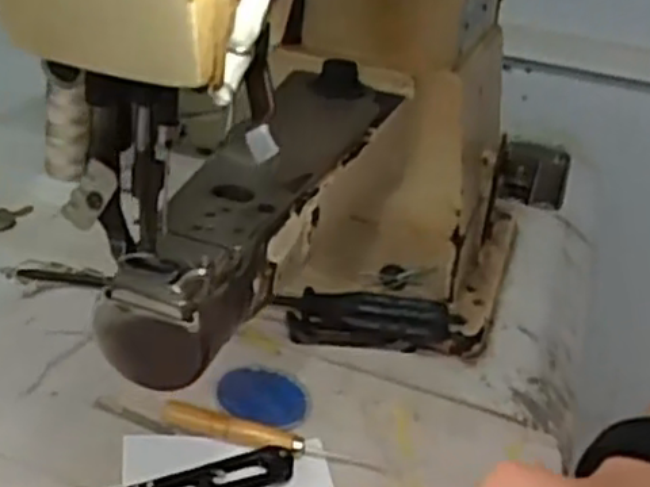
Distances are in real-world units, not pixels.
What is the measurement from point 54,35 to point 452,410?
0.336m

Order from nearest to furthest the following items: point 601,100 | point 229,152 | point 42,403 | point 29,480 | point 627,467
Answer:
point 627,467, point 229,152, point 29,480, point 42,403, point 601,100

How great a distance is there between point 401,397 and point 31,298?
221 mm

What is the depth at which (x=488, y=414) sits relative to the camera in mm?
505

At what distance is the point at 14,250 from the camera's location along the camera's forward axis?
1.860ft

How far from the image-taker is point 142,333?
1.018 ft

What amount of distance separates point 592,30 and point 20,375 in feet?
3.053

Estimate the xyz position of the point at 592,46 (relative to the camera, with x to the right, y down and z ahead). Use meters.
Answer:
(0.342, -0.256, 1.166)

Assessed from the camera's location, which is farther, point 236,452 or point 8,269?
point 8,269

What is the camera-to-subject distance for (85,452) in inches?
16.64

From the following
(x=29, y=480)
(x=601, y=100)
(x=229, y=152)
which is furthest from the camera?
(x=601, y=100)

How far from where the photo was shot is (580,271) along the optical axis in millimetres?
695

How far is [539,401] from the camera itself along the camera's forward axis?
1.747 ft

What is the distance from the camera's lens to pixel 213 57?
0.235m

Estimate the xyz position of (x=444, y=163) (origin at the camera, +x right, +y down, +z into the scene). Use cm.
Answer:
(7.0, -4.8, 53.3)

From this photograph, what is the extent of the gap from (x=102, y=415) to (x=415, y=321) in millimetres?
187

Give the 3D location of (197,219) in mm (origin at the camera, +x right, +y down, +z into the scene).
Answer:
(-49, -9, 337)

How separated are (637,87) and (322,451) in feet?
2.828

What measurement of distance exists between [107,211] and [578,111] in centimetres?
94.8

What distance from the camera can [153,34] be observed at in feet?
0.738

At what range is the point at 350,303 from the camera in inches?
21.03

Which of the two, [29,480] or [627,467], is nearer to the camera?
[627,467]

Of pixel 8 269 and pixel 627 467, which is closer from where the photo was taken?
pixel 627 467
